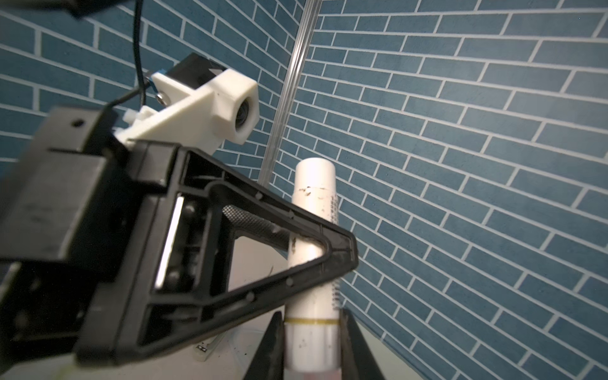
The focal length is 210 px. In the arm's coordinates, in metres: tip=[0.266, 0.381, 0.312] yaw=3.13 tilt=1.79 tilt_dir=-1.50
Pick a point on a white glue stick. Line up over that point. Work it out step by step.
White glue stick: pixel (313, 309)
Going straight down, the gripper lands at: (306, 321)
Offset right in the picture ≈ -0.001 m
Offset up in the picture ≈ -0.006 m (as if seen from straight overhead; perspective puts the point's pixel above the landing spot)
Picture right, in the arm's axes = (cos(yaw), sin(yaw)) = (cos(3.13), sin(3.13)) = (-1.000, 0.012)
Picture up, in the arm's axes = (-sin(yaw), cos(yaw)) = (-0.012, -1.000)
Move = offset right × picture right + offset up × picture up = -0.001 × (-1.000, 0.012) + (-0.006) × (-0.012, -1.000) = (0.001, 0.006) m
Goal = tip + move = (0.266, 0.381) + (0.001, 0.006) = (0.267, 0.387) m
Length of the move = √(0.001² + 0.006²) = 0.006 m
Lined up before the move (within 0.02 m)? 0.006 < 0.02, so yes
